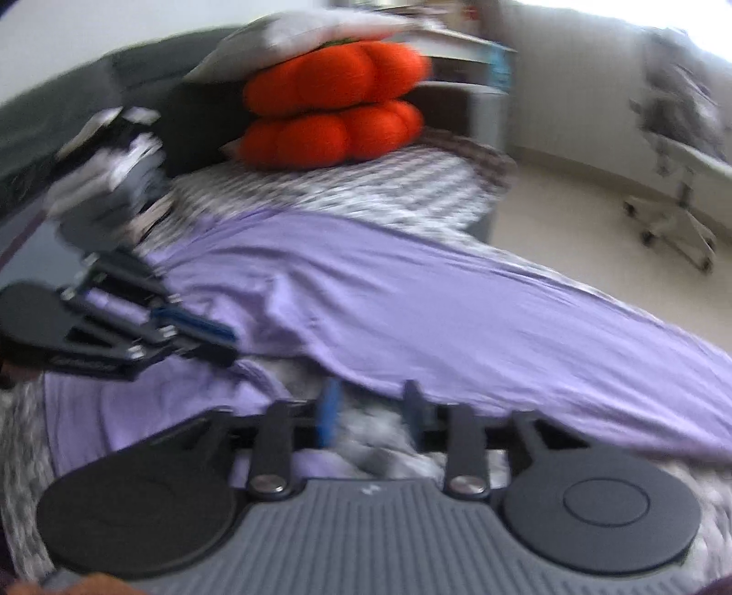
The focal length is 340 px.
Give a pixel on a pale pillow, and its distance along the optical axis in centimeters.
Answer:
(293, 32), 43.8 centimeters

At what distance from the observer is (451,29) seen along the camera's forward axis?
1.381m

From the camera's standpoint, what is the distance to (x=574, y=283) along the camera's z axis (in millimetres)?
259

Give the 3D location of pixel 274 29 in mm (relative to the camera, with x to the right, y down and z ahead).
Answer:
(-158, -465, 422)

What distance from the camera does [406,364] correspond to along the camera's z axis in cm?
20.6

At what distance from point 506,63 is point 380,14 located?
4.510ft

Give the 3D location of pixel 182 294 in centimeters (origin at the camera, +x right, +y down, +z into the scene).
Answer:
(-16.2, -0.9, 26.9)

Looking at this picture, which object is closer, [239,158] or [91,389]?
[91,389]

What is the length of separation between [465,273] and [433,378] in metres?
0.113

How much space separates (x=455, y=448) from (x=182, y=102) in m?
0.902

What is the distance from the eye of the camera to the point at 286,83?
0.498m

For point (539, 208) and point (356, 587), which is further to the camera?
point (539, 208)

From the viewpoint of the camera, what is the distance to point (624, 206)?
1367 mm

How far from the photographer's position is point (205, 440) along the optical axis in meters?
0.071

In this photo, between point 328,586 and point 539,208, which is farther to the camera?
point 539,208

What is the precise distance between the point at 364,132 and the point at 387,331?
17.94 inches

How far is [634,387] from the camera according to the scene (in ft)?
0.538

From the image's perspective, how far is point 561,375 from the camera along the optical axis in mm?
185
